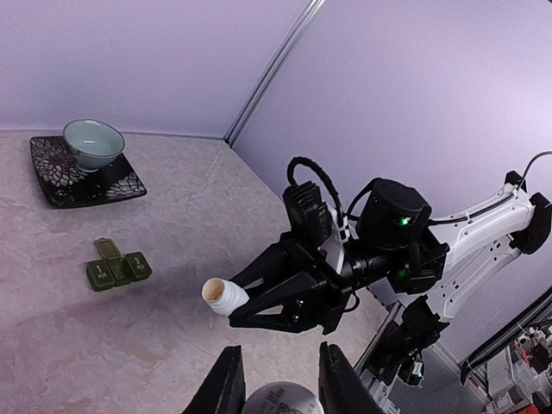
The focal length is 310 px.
Is pixel [58, 378] further back in the scene than pixel [130, 162]?
Options: Yes | No
Answer:
No
Give the range difference of pixel [141, 260] relative to pixel [72, 359].
Options: 14.2 centimeters | 8.4 centimeters
Answer:
14.2 centimeters
How far is pixel [83, 238] located from pixel [130, 162]?
Options: 24.6 centimeters | 11.7 centimeters
Answer:
24.6 centimeters
Tell me how far into the scene pixel [83, 238] sits, measured from the camera.
Options: 26.2 centimeters | 38.8 centimeters
Answer:
38.8 centimeters
Estimate depth: pixel [24, 331].
Options: 23.8 centimeters | 93.0 centimeters | 37.5 centimeters | 59.1 centimeters
Answer:
23.8 centimeters
From the camera, how far is pixel [397, 212]?
Options: 100.4 centimeters | 53.2 centimeters | 28.2 centimeters
Answer:
28.2 centimeters
Give the 3D distance separating pixel [24, 331] and pixel [397, 212].
Options: 147.6 centimeters | 42.4 centimeters | 97.4 centimeters | 64.3 centimeters
Answer:
42.4 centimeters
What's the 3D distance pixel [58, 378] to pixel [141, 260]?
Options: 32.8 centimeters | 20.5 centimeters
Answer:
20.5 centimeters
